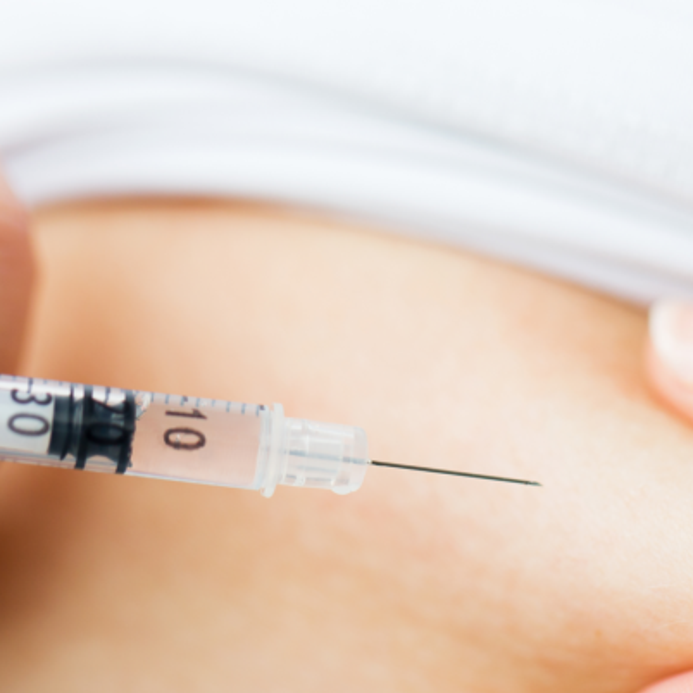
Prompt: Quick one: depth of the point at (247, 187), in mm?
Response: 102 millimetres

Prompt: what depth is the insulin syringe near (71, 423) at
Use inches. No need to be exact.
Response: 3 inches

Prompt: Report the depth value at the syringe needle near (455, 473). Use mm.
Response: 91 millimetres

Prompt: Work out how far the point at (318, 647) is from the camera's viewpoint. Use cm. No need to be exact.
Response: 10 centimetres

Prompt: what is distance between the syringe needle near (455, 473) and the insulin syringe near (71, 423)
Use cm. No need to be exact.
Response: 3 centimetres

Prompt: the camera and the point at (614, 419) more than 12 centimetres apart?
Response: No

